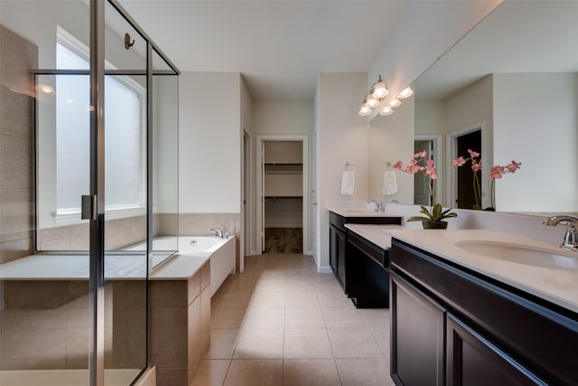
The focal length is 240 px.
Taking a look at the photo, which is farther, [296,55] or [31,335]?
[296,55]

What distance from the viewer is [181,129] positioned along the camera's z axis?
3.23 metres

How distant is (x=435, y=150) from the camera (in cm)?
181

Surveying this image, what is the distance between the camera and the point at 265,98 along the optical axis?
13.5 ft

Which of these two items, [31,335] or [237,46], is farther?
[237,46]

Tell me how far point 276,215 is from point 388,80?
3570mm

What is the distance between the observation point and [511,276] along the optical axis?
0.62 metres

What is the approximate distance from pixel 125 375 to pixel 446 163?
90.8 inches

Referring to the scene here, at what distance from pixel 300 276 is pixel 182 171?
6.99 feet

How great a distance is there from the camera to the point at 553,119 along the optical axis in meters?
0.98

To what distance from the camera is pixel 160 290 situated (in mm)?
1303

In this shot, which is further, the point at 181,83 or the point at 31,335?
the point at 181,83

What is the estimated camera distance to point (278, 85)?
3641mm

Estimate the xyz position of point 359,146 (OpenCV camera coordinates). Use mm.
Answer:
(996, -647, 3324)

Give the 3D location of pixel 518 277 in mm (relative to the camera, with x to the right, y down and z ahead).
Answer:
(596, 218, 614)

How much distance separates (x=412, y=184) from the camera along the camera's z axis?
7.16 ft

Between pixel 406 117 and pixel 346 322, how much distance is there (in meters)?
1.95

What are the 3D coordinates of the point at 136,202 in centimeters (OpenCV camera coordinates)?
(-103, 7, 161)

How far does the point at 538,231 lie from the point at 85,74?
2.40 m

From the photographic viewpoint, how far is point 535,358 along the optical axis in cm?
54

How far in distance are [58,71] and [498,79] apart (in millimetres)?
2518

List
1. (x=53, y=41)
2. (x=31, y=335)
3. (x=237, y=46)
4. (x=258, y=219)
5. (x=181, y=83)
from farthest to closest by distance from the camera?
(x=258, y=219) → (x=181, y=83) → (x=237, y=46) → (x=53, y=41) → (x=31, y=335)

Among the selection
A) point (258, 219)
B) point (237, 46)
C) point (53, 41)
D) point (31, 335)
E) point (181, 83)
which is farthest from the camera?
point (258, 219)
